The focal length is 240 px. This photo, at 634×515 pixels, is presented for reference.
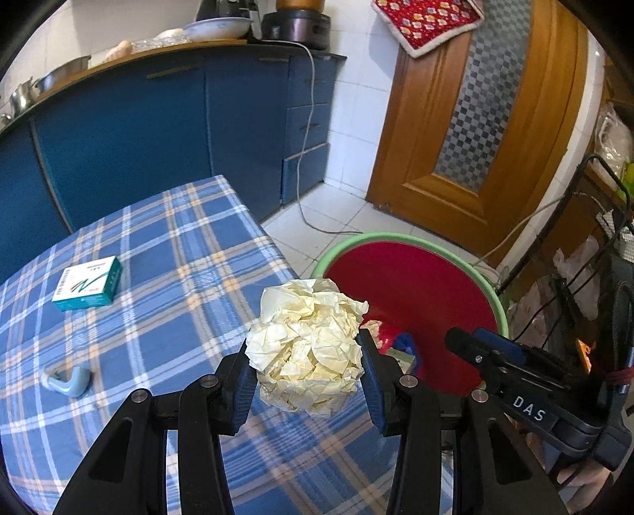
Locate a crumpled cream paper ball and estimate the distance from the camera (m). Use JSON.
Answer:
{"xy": [306, 345], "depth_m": 0.094}

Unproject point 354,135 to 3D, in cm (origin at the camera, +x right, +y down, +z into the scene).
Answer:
(22.3, -70.5, 112.7)

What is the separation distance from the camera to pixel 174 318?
18.0 cm

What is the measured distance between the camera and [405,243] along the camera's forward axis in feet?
1.057

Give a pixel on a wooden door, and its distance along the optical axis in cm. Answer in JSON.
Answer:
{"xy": [476, 119], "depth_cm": 71.6}

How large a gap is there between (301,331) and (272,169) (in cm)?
98.2

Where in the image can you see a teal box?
(89, 283)

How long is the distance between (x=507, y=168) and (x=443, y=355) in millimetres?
984

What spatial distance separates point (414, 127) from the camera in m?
0.882

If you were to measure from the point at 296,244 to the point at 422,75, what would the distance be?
0.952 meters

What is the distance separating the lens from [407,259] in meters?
0.336

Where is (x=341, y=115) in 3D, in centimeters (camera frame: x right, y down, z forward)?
(15.5, -80.3, 108.1)

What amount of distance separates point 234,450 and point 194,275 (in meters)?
0.156

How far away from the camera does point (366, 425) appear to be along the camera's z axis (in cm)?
13.9

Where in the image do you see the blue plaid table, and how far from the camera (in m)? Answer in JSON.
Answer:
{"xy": [159, 245], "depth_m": 0.232}

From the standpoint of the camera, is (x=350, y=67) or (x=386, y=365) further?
(x=350, y=67)

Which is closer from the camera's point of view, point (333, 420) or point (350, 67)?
point (333, 420)

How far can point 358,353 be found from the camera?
0.319ft

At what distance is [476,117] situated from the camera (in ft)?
2.321

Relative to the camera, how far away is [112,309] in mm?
174

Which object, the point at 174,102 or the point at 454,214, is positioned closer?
the point at 174,102
